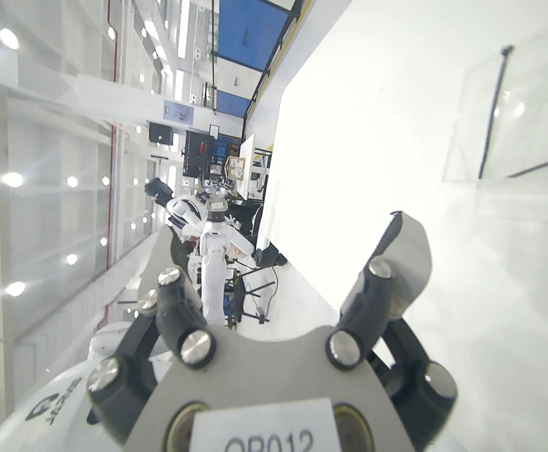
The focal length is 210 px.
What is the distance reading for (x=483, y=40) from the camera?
0.180m

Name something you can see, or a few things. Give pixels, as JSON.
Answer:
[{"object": "clear plastic holder", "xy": [470, 141]}, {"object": "thin black zip tie", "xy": [491, 115]}]

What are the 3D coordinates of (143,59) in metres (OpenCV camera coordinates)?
(-3.364, -3.883, 4.697)

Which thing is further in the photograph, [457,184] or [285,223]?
[285,223]

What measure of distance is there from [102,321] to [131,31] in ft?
21.970

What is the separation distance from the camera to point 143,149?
526.7cm

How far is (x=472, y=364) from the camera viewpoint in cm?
16.1

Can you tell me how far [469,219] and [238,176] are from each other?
196.3 cm

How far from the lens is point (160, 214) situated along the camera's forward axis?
6.116m

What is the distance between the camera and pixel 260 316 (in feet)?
9.586

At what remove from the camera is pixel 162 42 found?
4.632 meters

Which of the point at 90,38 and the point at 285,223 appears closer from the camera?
the point at 285,223

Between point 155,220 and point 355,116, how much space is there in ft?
23.188

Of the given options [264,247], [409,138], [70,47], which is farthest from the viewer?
[70,47]

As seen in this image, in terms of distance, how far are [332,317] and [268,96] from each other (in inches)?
150.76

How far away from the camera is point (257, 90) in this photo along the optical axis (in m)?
4.208

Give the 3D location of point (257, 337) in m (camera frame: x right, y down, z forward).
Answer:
(-0.353, 2.034, 3.201)

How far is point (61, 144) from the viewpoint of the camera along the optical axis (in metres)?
3.585
